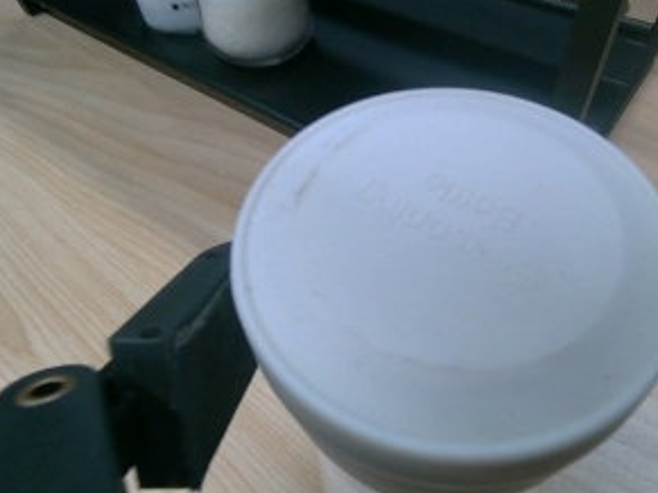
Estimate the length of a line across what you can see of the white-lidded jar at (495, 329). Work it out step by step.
Physical span ≈ 6.2 cm
Edges: (326, 118), (589, 446)
Apparent span = √((589 - 326)² + (446 - 118)²) = 420 px
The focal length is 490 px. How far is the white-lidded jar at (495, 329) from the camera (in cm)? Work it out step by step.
Depth = focal length · physical span / apparent span = 490 · 6.2 / 420 = 7.2 cm
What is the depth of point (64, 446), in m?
0.05
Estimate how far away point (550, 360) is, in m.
0.06
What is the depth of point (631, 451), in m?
0.18
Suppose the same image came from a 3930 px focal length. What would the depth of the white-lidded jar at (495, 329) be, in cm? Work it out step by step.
Depth = focal length · physical span / apparent span = 3930 · 6.2 / 420 = 58.0 cm
